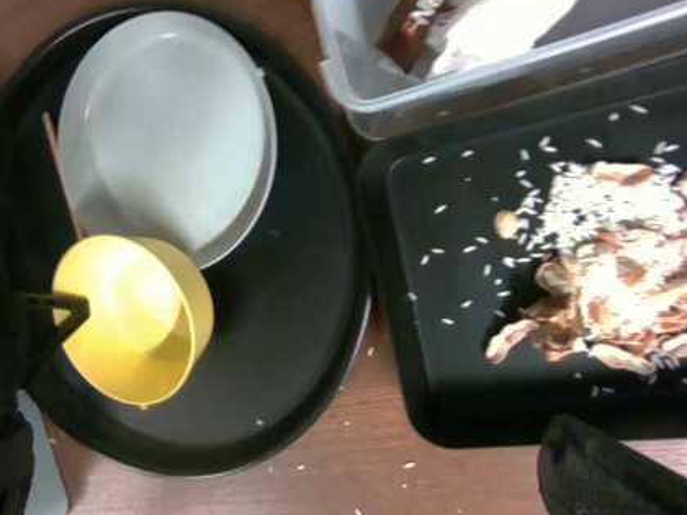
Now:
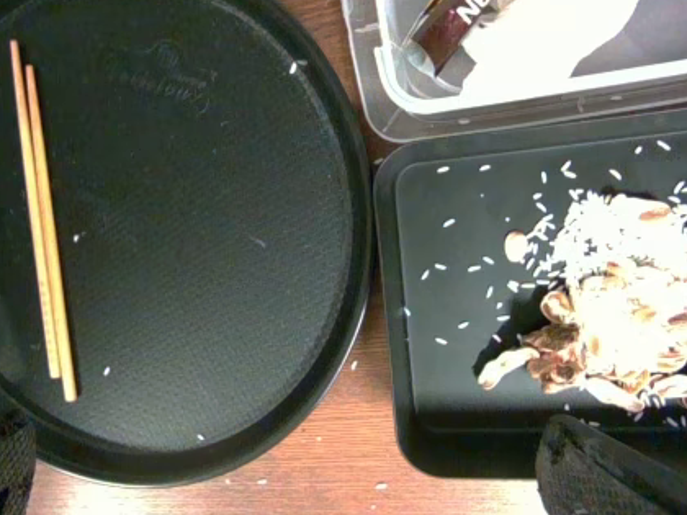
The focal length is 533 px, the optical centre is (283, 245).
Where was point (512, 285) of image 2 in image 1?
[508, 261]
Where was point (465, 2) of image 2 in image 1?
[417, 6]
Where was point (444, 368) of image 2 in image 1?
[452, 347]
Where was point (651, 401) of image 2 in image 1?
[664, 362]
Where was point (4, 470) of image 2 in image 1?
on the gripper
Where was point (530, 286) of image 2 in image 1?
[526, 260]
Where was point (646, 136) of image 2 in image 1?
[620, 102]
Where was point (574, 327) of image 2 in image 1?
[572, 295]
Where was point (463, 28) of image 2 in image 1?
[423, 29]
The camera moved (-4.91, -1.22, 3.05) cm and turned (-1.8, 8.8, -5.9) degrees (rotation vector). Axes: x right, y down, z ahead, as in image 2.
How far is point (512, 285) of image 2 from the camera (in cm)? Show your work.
Same point in image 1: (508, 261)
Lens distortion: small
With the camera's turn undone = (508, 261) rotated by (1.8, -8.8, 5.9) degrees = (415, 262)
Parallax in x = 415 - 512 = -97 px
Pixels from centre = 415 - 283 = 132 px
Depth = (focal length · move right - pixels from centre · move ahead) / parallax = (533 · (-4.91) - 132 · 3.05) / (-97) = (-2617.03 - 402.6) / (-97) = -3019.63 / (-97) = 31.1 cm
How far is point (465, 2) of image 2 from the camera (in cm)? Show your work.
Same point in image 1: (417, 6)
Lens distortion: small
With the camera's turn undone = (417, 6) rotated by (1.8, -8.8, 5.9) degrees = (358, 4)
Parallax in x = 358 - 465 = -107 px
Pixels from centre = 358 - 283 = 75 px
Depth = (focal length · move right - pixels from centre · move ahead) / parallax = (533 · (-4.91) - 75 · 3.05) / (-107) = (-2617.03 - 228.75) / (-107) = -2845.78 / (-107) = 26.6 cm
